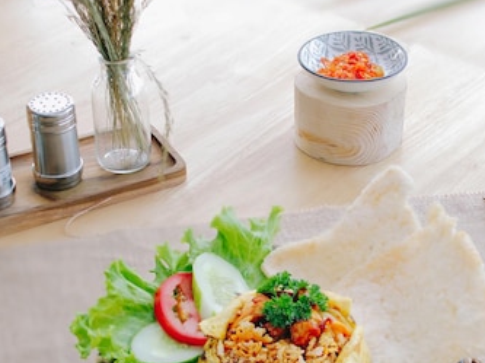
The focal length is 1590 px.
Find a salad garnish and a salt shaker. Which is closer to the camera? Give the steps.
Salad garnish: pixel (142, 295), depth ≈ 122.0 cm
Salt shaker: pixel (54, 140), depth ≈ 147.8 cm
Comparison: 122.0 < 147.8
Closer: salad garnish
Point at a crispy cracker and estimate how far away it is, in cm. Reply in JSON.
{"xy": [353, 233], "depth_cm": 122.5}
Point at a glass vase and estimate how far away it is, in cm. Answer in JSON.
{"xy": [121, 115], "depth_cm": 151.1}
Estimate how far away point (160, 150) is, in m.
1.575
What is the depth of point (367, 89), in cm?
152.8
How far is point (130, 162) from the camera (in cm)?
154.5
